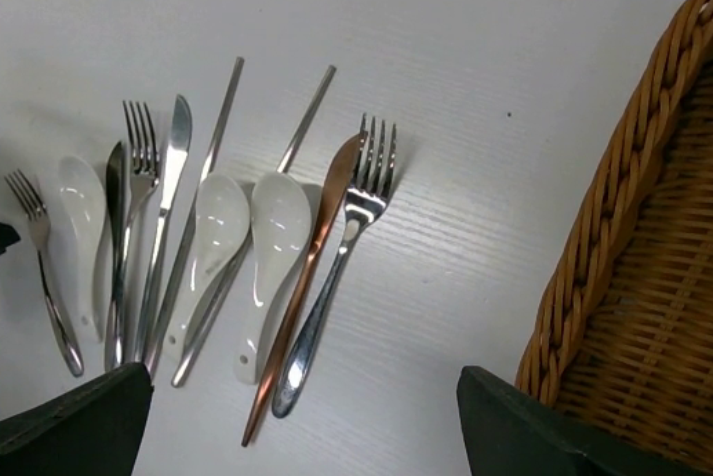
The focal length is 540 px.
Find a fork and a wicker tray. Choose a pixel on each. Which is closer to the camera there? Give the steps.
Fork: pixel (24, 189), depth ≈ 42.4 cm
Wicker tray: pixel (639, 351), depth ≈ 25.8 cm
Comparison: 25.8 < 42.4
Closer: wicker tray
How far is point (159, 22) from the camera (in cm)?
36.6
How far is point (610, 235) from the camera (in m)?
0.216
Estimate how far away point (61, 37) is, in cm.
40.1
